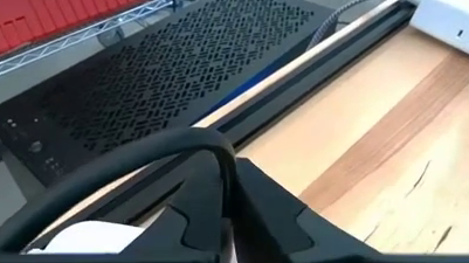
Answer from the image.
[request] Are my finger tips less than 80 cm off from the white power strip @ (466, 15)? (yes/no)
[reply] Yes.
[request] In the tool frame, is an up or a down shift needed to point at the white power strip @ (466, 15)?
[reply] Up.
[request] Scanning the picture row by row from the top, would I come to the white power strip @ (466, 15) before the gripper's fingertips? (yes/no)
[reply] Yes.
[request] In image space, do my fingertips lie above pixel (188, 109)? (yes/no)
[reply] No.
